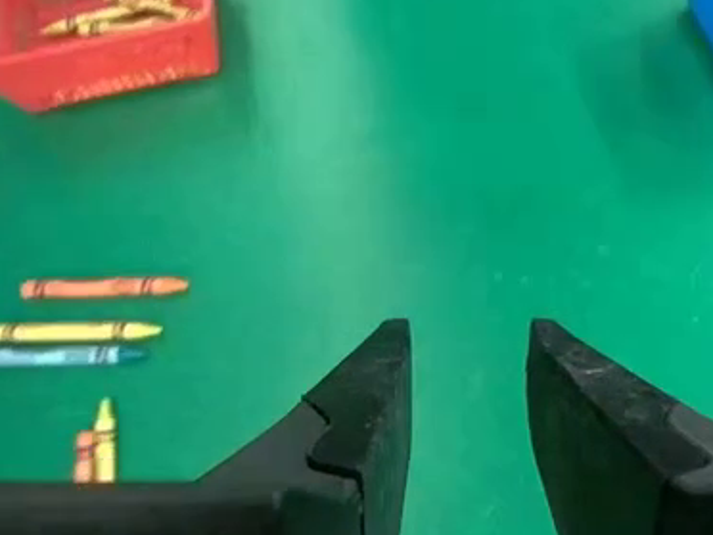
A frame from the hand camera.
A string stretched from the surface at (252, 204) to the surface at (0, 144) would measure eighteen centimetres.
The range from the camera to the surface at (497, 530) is twenty-seven centimetres.
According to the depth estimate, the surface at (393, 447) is seven centimetres from the camera.
